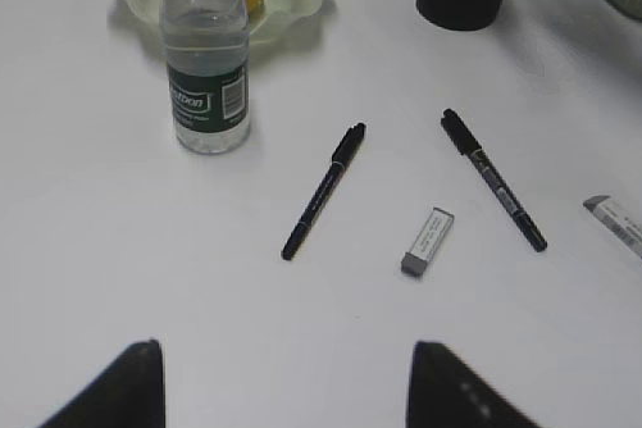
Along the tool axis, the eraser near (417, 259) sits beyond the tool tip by 27.9 cm.
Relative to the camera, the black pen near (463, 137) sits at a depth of 49.2 cm.
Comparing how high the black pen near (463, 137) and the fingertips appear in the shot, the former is higher.
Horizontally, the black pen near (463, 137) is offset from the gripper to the right.
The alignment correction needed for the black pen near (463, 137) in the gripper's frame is 14.5 cm to the right and 4.6 cm down.
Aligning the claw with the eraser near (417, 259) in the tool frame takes 9.2 cm to the right and 10.2 cm down.
